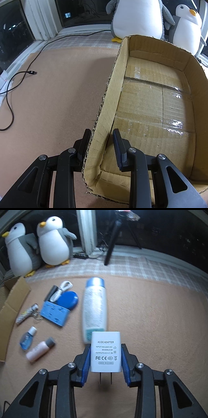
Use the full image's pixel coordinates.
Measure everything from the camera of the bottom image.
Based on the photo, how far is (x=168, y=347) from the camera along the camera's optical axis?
0.159 metres

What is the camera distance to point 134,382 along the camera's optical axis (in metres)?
0.059

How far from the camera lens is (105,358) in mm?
98

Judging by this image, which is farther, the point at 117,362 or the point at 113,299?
the point at 113,299

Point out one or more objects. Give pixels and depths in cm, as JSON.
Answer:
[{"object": "round blue case", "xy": [69, 301], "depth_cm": 20.6}, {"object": "blue holder", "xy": [55, 312], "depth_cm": 19.5}, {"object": "tripod leg", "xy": [113, 242], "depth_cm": 24.1}, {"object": "pink bottle", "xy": [40, 349], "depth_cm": 15.0}, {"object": "small blue bottle", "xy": [27, 338], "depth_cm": 16.8}, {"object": "keychain tube", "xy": [26, 314], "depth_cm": 20.0}]

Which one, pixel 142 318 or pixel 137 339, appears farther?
pixel 142 318

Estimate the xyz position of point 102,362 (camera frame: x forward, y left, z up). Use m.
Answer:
(0.096, 0.002, -0.051)

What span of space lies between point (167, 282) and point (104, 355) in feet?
0.961

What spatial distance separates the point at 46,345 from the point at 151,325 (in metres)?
0.210

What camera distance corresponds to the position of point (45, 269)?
1.055ft

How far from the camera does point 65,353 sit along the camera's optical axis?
6.46 inches

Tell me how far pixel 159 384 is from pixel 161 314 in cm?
17.5

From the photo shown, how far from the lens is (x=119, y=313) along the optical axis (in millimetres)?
202

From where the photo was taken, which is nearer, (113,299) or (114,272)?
(113,299)

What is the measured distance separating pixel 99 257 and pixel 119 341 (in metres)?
0.327

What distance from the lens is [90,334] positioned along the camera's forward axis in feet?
0.522

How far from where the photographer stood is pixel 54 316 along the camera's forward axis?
0.634 feet

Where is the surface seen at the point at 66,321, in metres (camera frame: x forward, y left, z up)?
(0.196, 0.079, -0.015)
